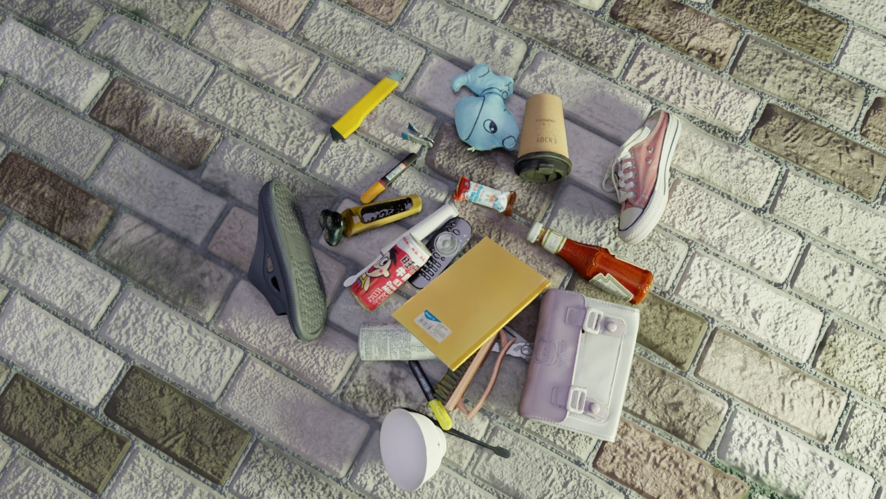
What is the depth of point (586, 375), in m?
0.895
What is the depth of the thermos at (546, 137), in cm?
103.8
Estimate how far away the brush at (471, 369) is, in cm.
96.6
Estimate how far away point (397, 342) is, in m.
0.956
